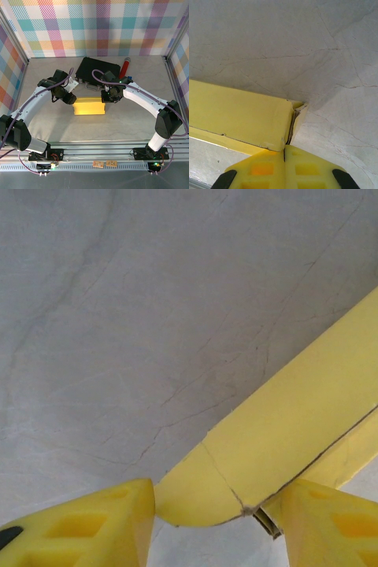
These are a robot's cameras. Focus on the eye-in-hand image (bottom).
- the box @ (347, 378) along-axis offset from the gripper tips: 1.8 cm
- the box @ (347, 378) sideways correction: Right 4.0 cm
